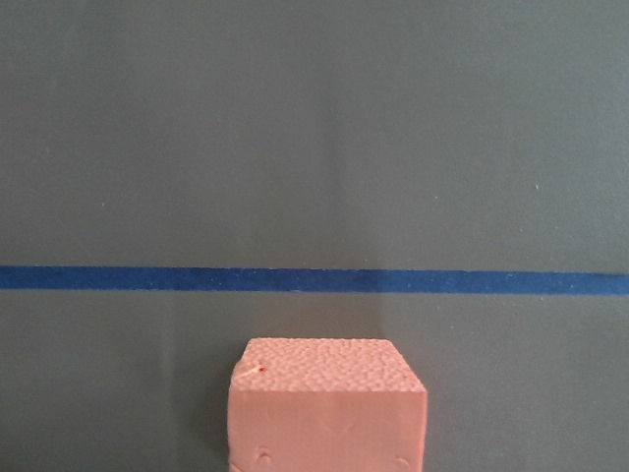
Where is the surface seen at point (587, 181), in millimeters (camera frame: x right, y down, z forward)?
(117, -24, 195)

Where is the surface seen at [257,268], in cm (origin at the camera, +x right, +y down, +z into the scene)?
(-2.4, 1.3, 19.3)

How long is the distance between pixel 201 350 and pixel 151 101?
0.349ft

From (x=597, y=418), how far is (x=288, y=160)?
175 millimetres

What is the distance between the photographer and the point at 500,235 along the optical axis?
0.195 m

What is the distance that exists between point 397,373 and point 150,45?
0.530 feet

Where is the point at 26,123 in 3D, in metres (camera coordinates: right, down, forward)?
(-0.120, -0.048, 0.189)

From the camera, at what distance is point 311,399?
13.8 cm

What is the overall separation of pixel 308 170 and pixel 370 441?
0.107 m

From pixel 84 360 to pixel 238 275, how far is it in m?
0.074

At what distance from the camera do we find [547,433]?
7.81 inches

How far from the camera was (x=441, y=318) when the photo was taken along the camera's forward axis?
196mm

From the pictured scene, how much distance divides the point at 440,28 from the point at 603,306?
5.45 inches

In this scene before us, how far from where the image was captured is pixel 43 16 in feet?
0.615

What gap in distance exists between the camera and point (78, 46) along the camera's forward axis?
188mm

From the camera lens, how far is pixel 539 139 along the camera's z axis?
19.4 centimetres

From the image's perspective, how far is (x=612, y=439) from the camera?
19.9cm

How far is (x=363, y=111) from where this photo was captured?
0.192 m
